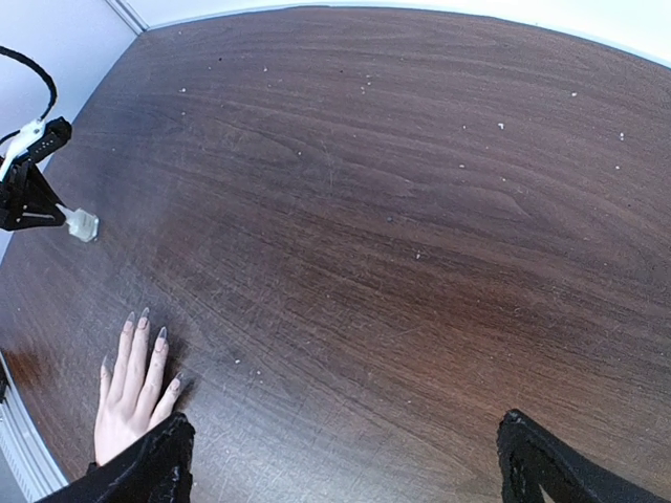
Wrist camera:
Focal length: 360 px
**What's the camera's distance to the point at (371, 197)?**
28.1 cm

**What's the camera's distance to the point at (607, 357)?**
18.4 cm

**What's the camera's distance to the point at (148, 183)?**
38.2 cm

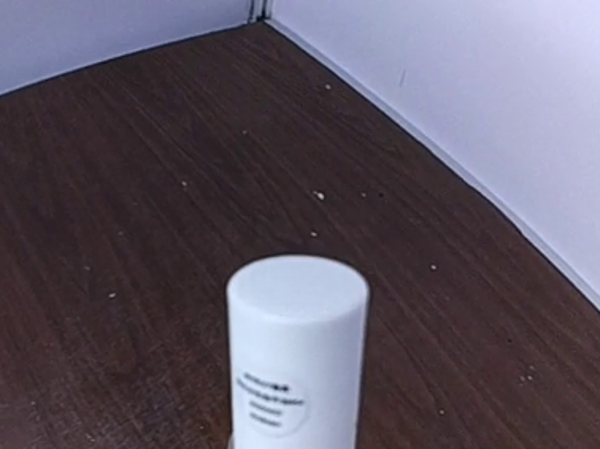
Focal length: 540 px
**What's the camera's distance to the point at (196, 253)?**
48.9 cm

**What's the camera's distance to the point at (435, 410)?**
41.6 cm

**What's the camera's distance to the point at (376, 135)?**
65.3 cm

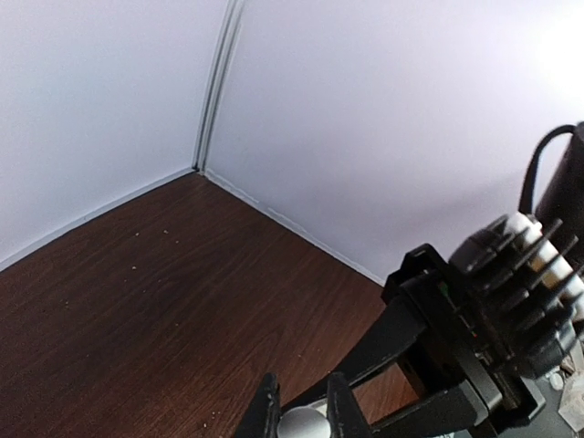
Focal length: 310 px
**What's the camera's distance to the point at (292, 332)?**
49.6 cm

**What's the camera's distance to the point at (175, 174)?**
74.2 cm

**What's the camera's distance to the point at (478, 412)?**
9.1 cm

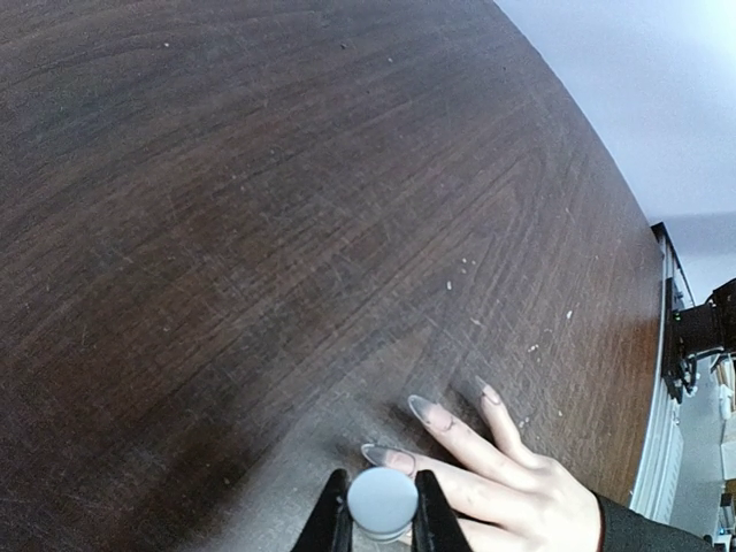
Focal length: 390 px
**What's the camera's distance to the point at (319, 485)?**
13.2 cm

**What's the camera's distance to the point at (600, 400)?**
26.3 cm

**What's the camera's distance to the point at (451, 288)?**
20.0 cm

